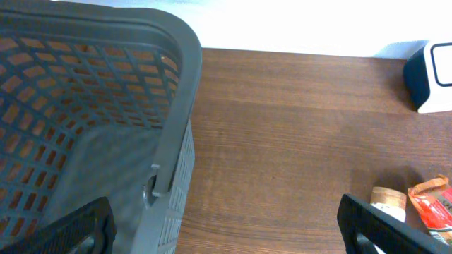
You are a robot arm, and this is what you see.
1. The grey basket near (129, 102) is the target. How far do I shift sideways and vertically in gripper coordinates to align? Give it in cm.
left: 16 centimeters and down: 6 centimeters
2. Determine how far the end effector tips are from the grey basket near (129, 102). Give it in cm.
34 centimeters
